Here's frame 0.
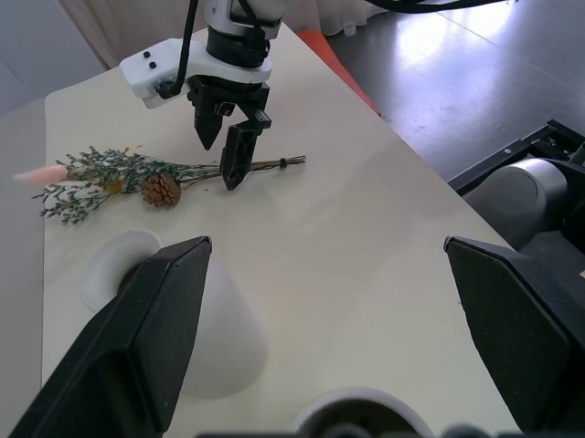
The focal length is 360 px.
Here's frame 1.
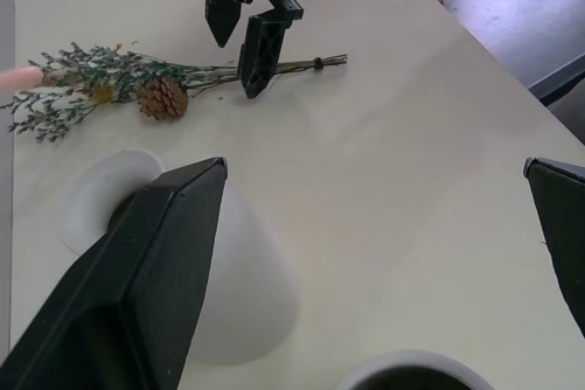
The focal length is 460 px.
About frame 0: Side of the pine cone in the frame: left.
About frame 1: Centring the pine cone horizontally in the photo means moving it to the right.
